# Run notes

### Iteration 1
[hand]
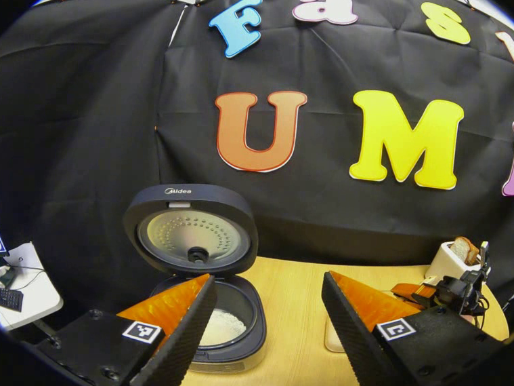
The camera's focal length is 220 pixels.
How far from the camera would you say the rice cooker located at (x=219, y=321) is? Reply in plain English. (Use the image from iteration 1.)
The depth is 395 mm.
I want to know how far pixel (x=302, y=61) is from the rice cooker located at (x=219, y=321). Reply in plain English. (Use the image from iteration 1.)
They're about 840 mm apart.

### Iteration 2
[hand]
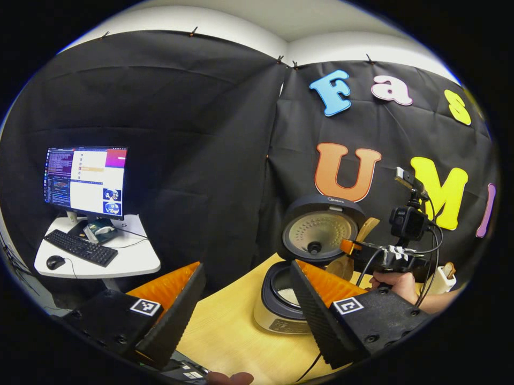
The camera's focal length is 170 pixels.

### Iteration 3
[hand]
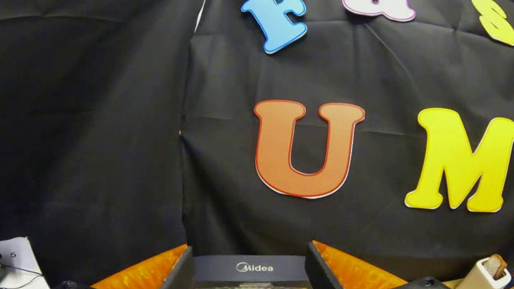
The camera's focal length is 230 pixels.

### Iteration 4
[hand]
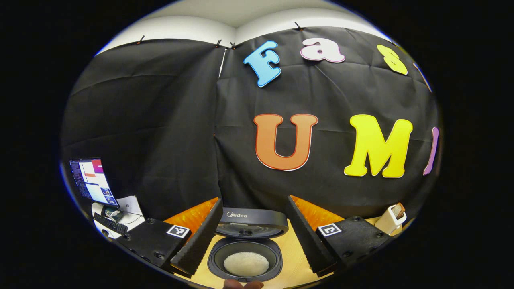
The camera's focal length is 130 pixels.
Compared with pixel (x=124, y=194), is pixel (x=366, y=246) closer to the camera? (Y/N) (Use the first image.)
Y
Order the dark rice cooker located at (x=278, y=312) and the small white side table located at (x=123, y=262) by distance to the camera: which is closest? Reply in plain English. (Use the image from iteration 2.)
The dark rice cooker is closer to the camera.
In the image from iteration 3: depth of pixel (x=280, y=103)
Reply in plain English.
649 mm, roughly.
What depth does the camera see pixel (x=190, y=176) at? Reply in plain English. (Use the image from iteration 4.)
695 mm, roughly.
